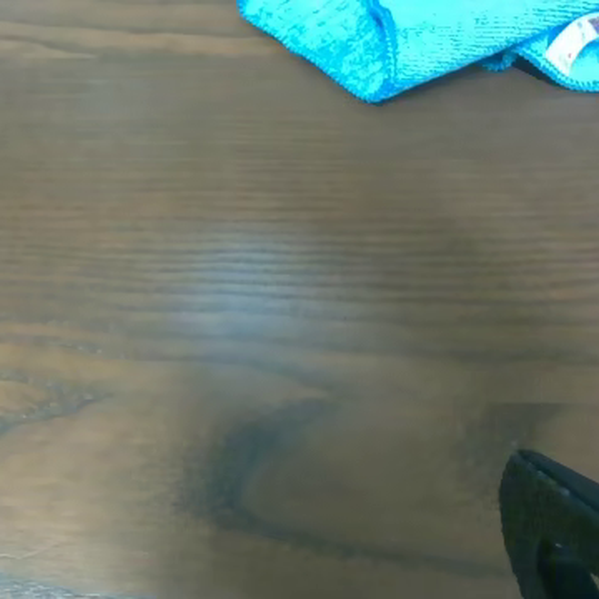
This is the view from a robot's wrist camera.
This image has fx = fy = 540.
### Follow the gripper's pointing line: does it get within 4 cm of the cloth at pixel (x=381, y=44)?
no

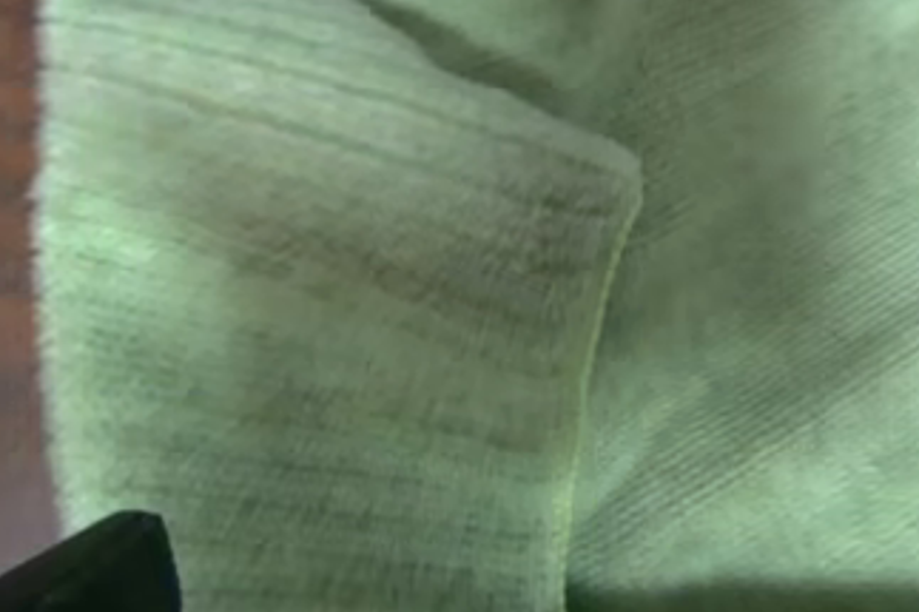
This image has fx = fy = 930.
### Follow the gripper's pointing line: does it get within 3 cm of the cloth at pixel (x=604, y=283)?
yes

